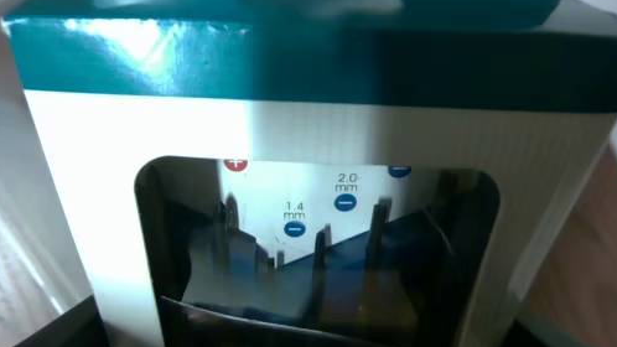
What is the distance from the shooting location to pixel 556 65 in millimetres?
49

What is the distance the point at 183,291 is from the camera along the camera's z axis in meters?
0.08

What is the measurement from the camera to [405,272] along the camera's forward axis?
8.2 cm

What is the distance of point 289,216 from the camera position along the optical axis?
80 millimetres

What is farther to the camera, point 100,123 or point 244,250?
point 244,250

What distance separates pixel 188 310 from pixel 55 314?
0.28 meters

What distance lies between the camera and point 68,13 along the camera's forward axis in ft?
0.15

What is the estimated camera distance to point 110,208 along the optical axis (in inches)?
2.35

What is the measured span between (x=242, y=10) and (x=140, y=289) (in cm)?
4.9

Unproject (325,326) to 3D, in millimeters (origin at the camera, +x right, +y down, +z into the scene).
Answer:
(3, 30, 80)

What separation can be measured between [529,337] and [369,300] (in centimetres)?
2.8

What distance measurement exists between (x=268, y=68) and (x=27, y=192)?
31.2 cm

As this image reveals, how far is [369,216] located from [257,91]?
0.130 ft

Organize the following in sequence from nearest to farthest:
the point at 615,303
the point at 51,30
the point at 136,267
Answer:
the point at 51,30 → the point at 136,267 → the point at 615,303

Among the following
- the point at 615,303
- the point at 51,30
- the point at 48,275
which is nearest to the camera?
the point at 51,30

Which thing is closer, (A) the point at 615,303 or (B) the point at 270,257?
(B) the point at 270,257

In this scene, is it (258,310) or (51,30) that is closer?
(51,30)

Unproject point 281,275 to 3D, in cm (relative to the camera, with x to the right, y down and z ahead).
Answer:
(-0.6, 2.1, 8.3)

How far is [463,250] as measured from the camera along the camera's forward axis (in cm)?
7.0

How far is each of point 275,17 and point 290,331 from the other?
0.06 meters

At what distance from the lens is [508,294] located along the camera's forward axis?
0.07m

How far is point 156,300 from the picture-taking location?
7.1 cm

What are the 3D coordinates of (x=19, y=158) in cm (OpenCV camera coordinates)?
(-21.4, -1.1, 28.4)
